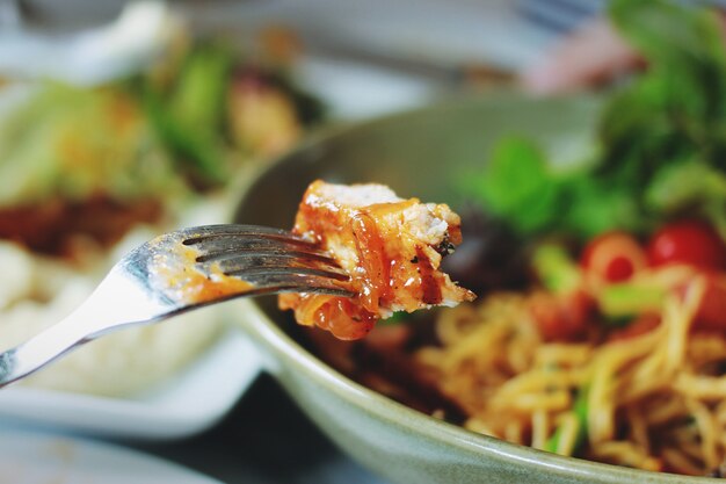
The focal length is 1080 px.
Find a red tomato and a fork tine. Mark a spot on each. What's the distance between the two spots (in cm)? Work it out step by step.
Red tomato: pixel (688, 245), depth ≈ 37.4 cm
Fork tine: pixel (273, 264), depth ≈ 24.1 cm
Offset across the image ≈ 13.3 cm
Depth offset = 37.4 - 24.1 = 13.3 cm
Straight-line distance = √(offset across the image² + depth offset²) = √(13.3² + 13.3²) = 18.8 cm
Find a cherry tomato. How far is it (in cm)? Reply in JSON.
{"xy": [614, 257], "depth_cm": 37.9}
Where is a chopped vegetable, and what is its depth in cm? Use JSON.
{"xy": [581, 424], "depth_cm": 29.6}
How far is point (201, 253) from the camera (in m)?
0.235
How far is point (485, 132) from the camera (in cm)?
43.5
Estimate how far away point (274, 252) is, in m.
0.245
